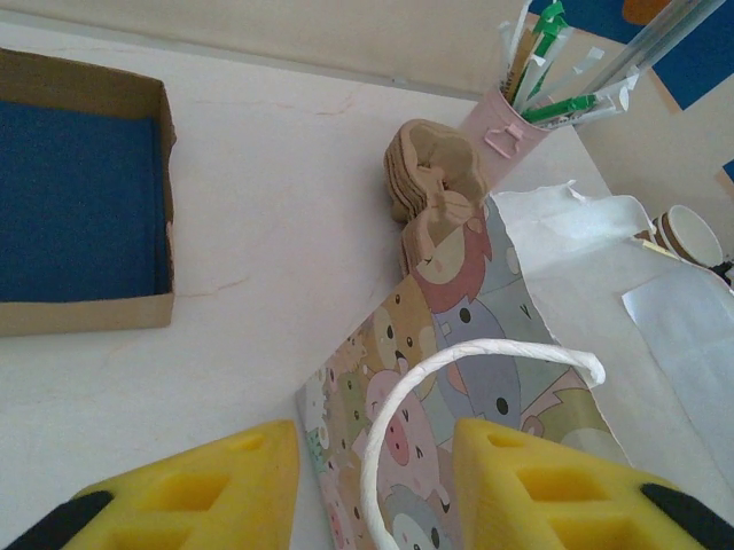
Measure how far the spot at <615, 249> and the spot at <256, 367> are from each other. [inches]
Answer: I get 10.7 in.
How far is the spot at <457, 367> from where the picture was taken, in inches?
Answer: Maybe 7.2 in.
Camera-to-spot at <572, 131> range, in inches?
Answer: 31.1 in, roughly.
Measure how far the spot at <64, 275> and the spot at <313, 155> are from each other. [inches]
Answer: Around 10.7 in, point to point.
please estimate depth for the spot at <583, 252>
[inches]
Answer: Roughly 8.6 in.
In the actual world, the spot at <457, 367> is how far from the spot at <572, 131>, in inches?
Answer: ~29.5 in
Checking: how far is the spot at <313, 155> from my camera right now, in inches?
Answer: It's 19.7 in away.
